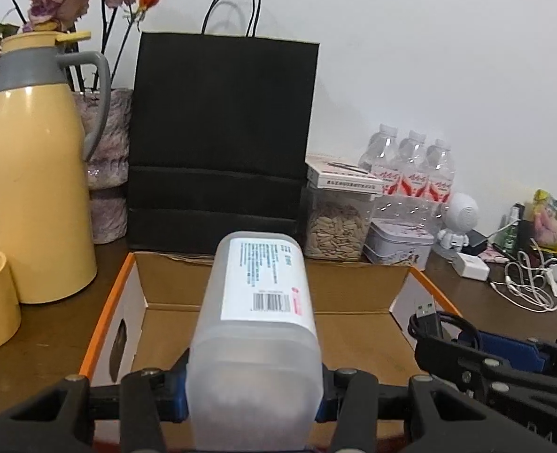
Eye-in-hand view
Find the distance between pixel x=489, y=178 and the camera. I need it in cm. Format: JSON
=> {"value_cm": 67.7}
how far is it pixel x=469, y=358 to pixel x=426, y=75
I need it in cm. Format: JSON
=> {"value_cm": 60.1}
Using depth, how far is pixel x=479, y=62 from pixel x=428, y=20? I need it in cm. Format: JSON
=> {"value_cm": 14.2}
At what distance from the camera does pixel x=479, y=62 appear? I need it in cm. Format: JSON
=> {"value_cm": 57.9}
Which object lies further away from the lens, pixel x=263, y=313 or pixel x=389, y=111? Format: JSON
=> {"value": "pixel x=389, y=111"}
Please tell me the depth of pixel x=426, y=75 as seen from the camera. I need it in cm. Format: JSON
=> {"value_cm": 58.2}
